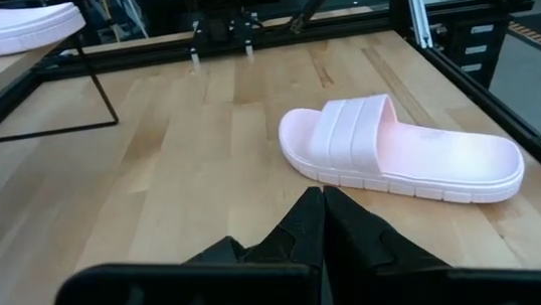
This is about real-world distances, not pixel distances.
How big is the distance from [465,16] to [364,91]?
1.162 ft

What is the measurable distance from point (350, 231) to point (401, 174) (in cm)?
25.9

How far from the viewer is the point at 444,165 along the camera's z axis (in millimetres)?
304

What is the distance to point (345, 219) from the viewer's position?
7.8cm

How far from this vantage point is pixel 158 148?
1.477 feet

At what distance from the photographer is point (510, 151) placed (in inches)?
11.50

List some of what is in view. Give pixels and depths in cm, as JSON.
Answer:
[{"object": "pink slide", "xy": [400, 148], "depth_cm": 33.0}]

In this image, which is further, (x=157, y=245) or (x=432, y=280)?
(x=157, y=245)

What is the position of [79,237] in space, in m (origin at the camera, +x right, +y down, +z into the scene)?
(-0.193, 0.086, 0.344)

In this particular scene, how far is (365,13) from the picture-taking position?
0.694 meters

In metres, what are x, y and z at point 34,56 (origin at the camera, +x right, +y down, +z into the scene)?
(-0.253, -0.103, 0.364)

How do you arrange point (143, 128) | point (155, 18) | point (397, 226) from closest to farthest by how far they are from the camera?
1. point (397, 226)
2. point (143, 128)
3. point (155, 18)

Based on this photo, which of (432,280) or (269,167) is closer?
(432,280)

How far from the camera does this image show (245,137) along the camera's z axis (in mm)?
441

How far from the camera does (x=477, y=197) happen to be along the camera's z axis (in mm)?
284

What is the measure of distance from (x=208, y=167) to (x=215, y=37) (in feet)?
1.179

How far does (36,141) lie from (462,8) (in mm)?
814

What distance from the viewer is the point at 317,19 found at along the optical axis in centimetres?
69.6
